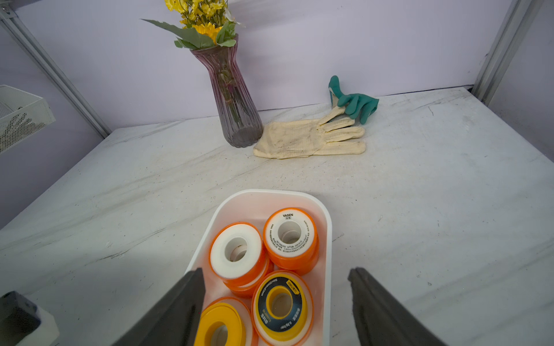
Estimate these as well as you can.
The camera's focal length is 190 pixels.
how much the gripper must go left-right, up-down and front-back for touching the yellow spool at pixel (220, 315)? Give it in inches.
Left 2.4 inches, then down 5.6 inches, then forward 2.4 inches.
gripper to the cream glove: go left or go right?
Right.
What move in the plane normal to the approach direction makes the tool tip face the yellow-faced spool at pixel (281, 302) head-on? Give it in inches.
Right 0.3 inches, then down 5.2 inches.
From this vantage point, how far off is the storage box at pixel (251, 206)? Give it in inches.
12.5 inches.
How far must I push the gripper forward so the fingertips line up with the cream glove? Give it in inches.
14.9 inches.
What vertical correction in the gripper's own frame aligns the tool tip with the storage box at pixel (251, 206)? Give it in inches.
Down 4.1 inches.
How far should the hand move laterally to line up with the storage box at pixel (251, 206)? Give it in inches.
Left 1.5 inches.
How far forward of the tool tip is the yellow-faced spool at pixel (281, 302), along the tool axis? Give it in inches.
2.7 inches.
